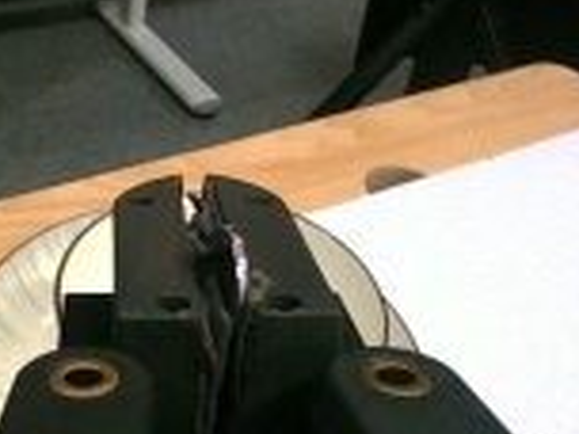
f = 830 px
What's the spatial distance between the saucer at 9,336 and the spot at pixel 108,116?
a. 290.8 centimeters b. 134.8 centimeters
b.
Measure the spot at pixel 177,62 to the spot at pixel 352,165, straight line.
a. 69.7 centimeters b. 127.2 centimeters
b.
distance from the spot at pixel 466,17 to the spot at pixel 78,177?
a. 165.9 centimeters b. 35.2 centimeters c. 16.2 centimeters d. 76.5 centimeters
d.
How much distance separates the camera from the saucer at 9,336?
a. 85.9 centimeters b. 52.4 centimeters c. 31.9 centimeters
c.
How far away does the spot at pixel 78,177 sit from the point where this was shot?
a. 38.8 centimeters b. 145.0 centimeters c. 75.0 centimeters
b.
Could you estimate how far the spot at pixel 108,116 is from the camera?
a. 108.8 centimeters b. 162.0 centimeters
b.
